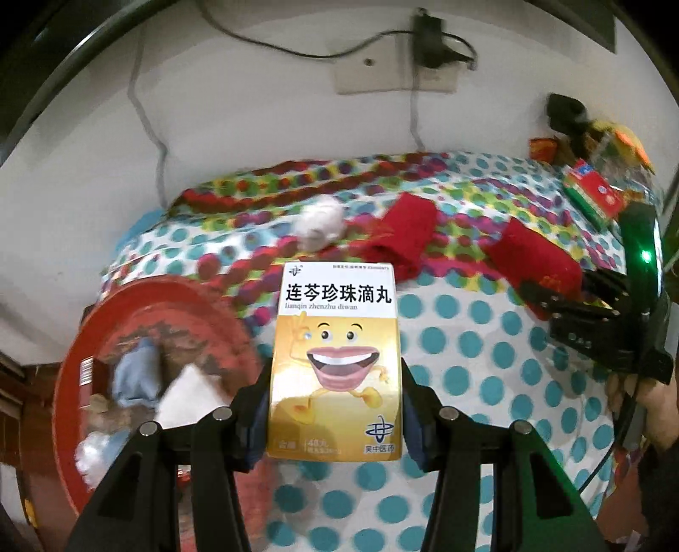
[INFO] the yellow box at (335, 370)_width (cm): 5
[INFO] depth to the yellow box at (335, 370) (cm): 10
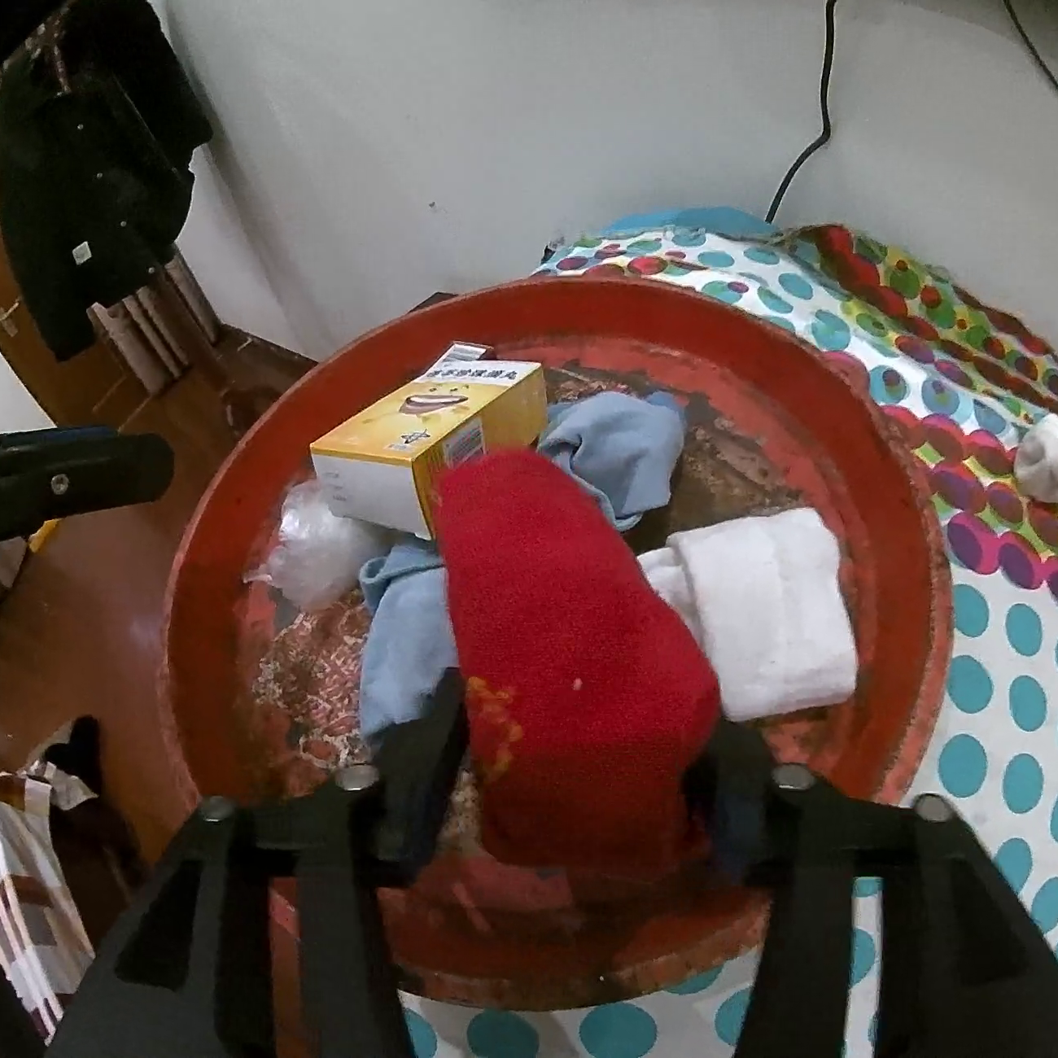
[INFO] the red towel at (590, 688)_width (cm): 4
[INFO] depth to the red towel at (590, 688) (cm): 9
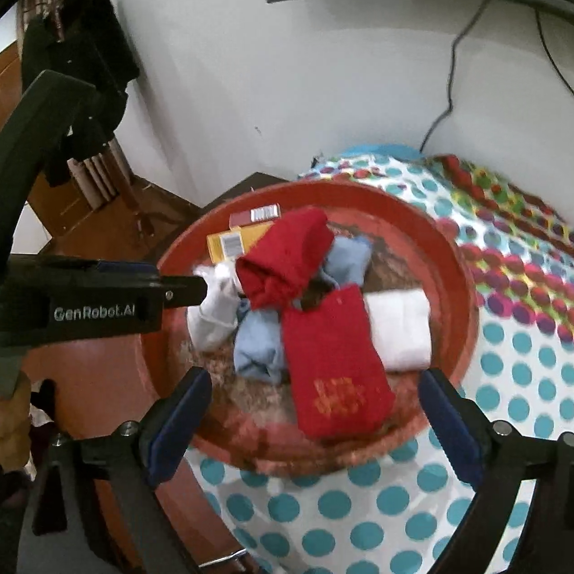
[INFO] depth to the red towel at (342, 393) (cm): 17
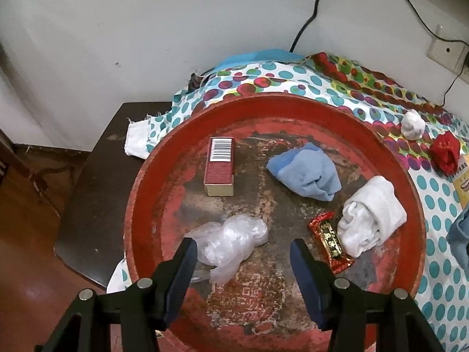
[INFO] depth to the red wrapper at (338, 260) (cm): 18
